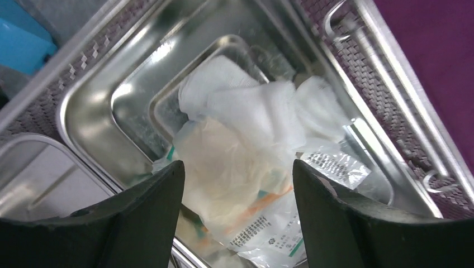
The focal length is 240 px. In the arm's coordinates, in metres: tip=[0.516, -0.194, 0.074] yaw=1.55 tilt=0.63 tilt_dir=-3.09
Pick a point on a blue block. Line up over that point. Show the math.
Blue block: pixel (27, 46)
Going straight down, the gripper lands at: (240, 150)
Gap right in the image ~ -0.148 m
Gap up in the image ~ 0.075 m
Image right, in the arm's axes = (cos(yaw), sin(yaw)) = (cos(1.55), sin(1.55)) = (0.021, 1.000)
Image up, in the arm's axes = (-sin(yaw), cos(yaw)) = (-1.000, 0.021)
Move = gap right * image right + gap up * image up = -0.148 * (0.021, 1.000) + 0.075 * (-1.000, 0.021) = (-0.078, -0.146) m
New position = tip + move = (0.516, -0.194) + (-0.078, -0.146) = (0.438, -0.340) m
Distance to move = sqrt((-0.078)**2 + (-0.146)**2) = 0.166 m
Lined up to begin with (within 0.02 m)? 0.166 >= 0.02, so no
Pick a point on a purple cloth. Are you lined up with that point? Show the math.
Purple cloth: pixel (430, 24)
Going straight down, the gripper lands at: (240, 150)
Gap right in the image ~ 0.134 m
Gap up in the image ~ 0.088 m
Image right, in the arm's axes = (cos(yaw), sin(yaw)) = (cos(1.55), sin(1.55)) = (0.021, 1.000)
Image up, in the arm's axes = (-sin(yaw), cos(yaw)) = (-1.000, 0.021)
Move = gap right * image right + gap up * image up = 0.134 * (0.021, 1.000) + 0.088 * (-1.000, 0.021) = (-0.085, 0.136) m
New position = tip + move = (0.516, -0.194) + (-0.085, 0.136) = (0.431, -0.058) m
Distance to move = sqrt((-0.085)**2 + 0.136**2) = 0.160 m
Lined up (within 0.02 m)? 0.160 >= 0.02, so no
